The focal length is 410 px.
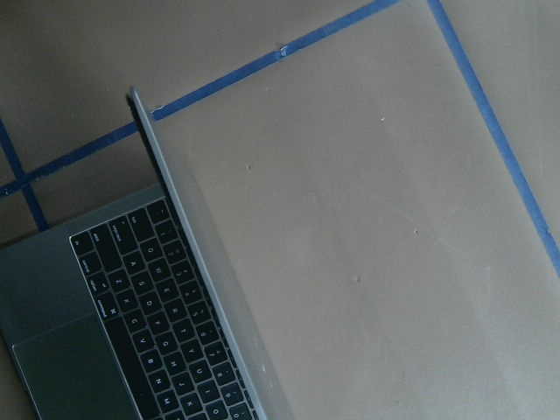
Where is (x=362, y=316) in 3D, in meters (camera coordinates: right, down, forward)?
(0.071, 0.090, 0.351)

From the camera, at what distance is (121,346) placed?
1.157ft

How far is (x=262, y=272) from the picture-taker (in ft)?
1.17

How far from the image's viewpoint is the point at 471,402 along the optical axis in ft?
1.14

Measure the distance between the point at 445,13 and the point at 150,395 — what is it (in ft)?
1.36

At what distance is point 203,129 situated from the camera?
35.8 centimetres

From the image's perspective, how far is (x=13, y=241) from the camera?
1.213 ft

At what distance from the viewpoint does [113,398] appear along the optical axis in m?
0.36

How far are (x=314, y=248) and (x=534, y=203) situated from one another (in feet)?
0.62

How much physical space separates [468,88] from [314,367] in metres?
0.27

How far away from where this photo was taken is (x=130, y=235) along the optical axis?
35.2 cm

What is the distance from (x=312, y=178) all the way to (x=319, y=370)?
0.17 m

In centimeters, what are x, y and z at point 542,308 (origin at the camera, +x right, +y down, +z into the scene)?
(22.1, 8.1, 34.2)

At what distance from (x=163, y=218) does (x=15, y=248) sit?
14.0cm

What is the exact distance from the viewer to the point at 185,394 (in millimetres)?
351

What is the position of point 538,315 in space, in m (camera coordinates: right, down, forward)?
(0.218, 0.087, 0.342)

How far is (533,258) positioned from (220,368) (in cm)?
28.1

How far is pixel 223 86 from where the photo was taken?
35.6cm
